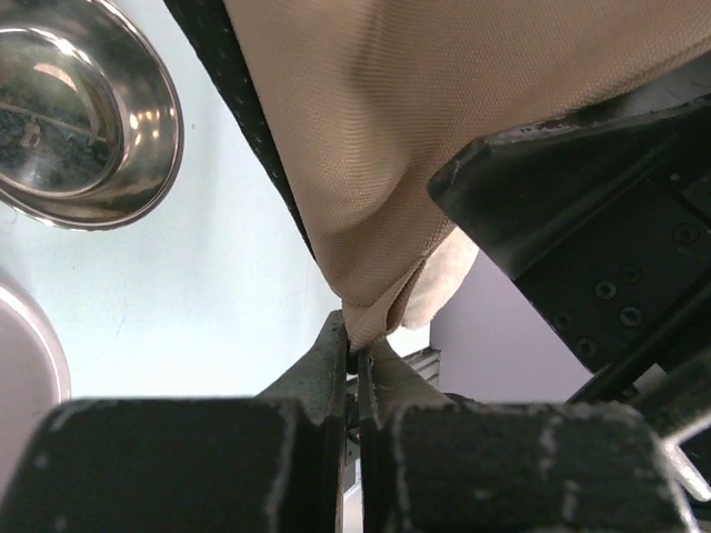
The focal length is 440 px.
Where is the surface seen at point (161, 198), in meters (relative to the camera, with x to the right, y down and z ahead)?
(-0.115, -0.042, 0.251)

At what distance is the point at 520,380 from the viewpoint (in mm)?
819

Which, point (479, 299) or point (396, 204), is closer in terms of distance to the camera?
point (396, 204)

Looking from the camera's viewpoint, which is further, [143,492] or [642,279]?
[642,279]

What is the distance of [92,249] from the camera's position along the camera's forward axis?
0.820ft

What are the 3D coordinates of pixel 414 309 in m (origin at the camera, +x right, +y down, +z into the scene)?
(0.073, 0.052, 0.574)

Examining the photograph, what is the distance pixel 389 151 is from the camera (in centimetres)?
10.4

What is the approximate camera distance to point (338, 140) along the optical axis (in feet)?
0.333

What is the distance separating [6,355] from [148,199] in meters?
0.104

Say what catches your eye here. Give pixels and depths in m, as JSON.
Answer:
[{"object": "steel bowl", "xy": [79, 121], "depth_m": 0.238}]

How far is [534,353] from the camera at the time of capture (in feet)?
2.648

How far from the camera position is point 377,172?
0.105 metres

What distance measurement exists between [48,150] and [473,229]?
234 millimetres

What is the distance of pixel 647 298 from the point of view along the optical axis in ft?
0.415

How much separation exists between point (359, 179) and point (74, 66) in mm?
218

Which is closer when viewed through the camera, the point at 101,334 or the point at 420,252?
the point at 420,252

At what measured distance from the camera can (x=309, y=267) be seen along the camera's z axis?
0.454m

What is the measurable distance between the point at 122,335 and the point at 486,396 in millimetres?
734
